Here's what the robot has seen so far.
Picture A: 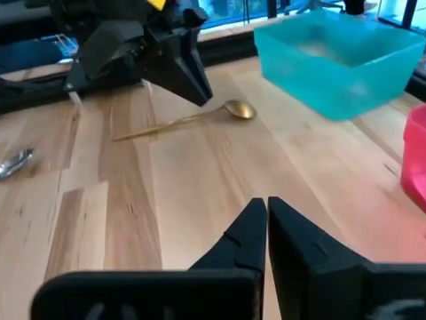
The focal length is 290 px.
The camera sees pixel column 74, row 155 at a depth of 35 cm.
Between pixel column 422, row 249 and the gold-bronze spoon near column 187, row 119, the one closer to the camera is pixel column 422, row 249.
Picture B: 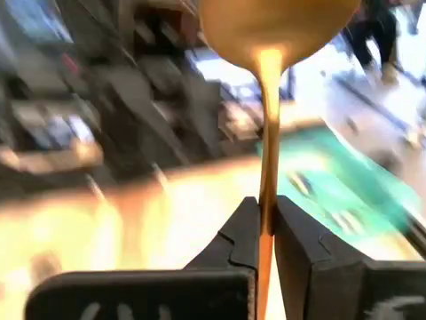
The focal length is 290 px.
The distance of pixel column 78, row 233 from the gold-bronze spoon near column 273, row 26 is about 44 cm.
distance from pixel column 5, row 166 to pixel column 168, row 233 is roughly 29 cm
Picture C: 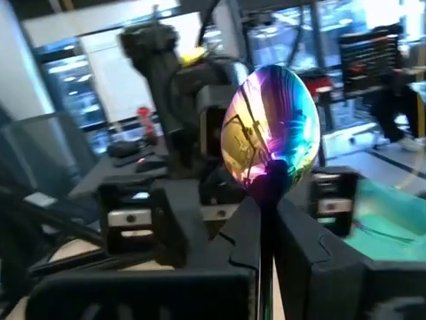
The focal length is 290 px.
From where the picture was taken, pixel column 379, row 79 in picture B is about 281 cm away.
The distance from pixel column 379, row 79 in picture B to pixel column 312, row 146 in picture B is 290 cm.
